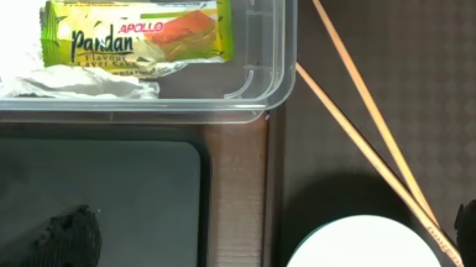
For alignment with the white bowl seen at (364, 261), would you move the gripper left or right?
right
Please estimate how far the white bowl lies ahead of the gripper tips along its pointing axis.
14 centimetres
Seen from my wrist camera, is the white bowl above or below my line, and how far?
down: 18 centimetres
